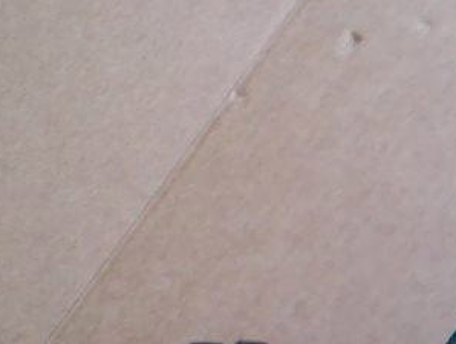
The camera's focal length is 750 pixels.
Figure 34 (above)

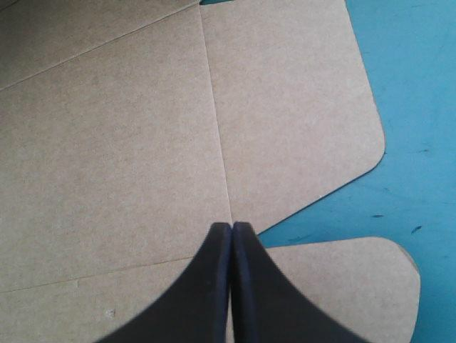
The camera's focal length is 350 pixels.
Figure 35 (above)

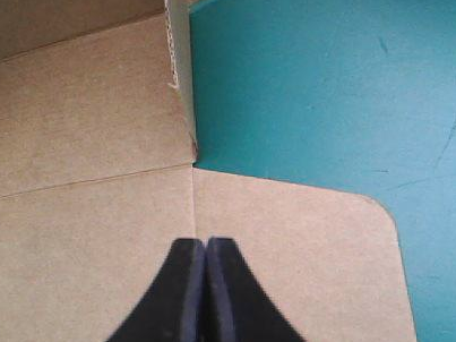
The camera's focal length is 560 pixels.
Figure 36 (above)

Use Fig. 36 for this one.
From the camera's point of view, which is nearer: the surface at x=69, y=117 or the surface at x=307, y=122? surface at x=307, y=122
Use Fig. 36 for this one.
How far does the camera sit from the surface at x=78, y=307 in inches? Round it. 12
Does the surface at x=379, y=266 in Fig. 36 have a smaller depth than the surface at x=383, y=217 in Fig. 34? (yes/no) no
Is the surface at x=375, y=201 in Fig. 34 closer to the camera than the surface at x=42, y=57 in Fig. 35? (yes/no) yes
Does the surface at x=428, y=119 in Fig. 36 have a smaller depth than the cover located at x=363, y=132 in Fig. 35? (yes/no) no
